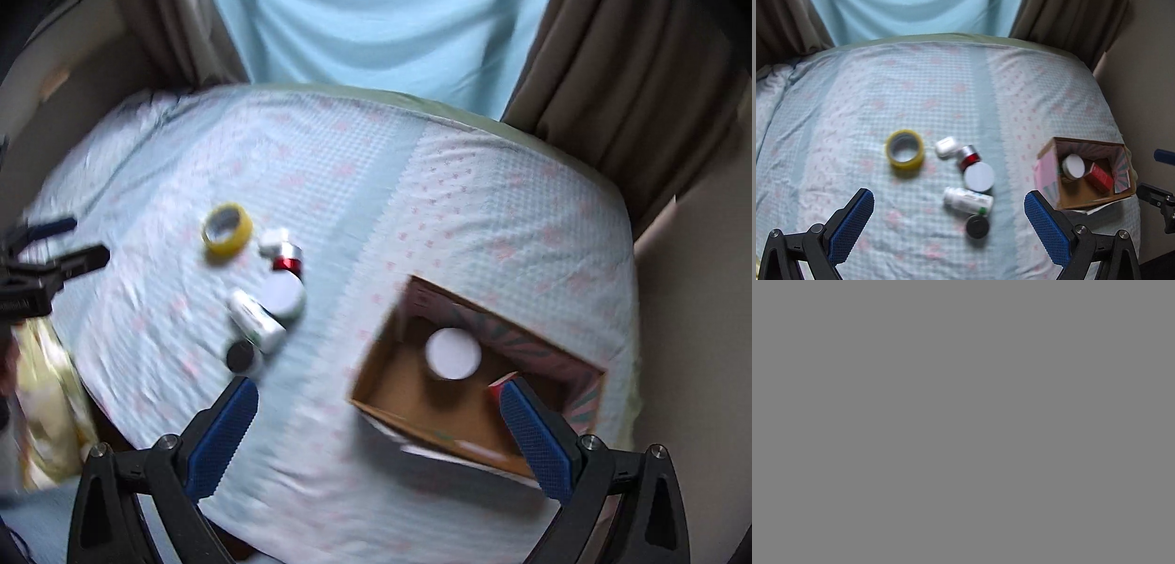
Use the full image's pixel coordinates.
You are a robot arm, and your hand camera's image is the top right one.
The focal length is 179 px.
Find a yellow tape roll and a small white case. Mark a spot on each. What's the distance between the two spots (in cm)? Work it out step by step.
Yellow tape roll: pixel (905, 154), depth ≈ 47.7 cm
Small white case: pixel (945, 147), depth ≈ 47.3 cm
Offset across the image ≈ 11.1 cm
Depth offset = 47.7 − 47.3 = 0.4 cm
Straight-line distance = √(offset across the image² + depth offset²) = √(11.1² + 0.4²) = 11.1 cm
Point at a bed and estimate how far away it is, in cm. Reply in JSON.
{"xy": [862, 84], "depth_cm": 60.4}
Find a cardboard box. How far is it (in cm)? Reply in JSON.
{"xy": [1049, 178], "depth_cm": 37.4}
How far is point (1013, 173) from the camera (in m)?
0.459
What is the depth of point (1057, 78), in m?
0.644
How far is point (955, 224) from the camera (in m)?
0.390
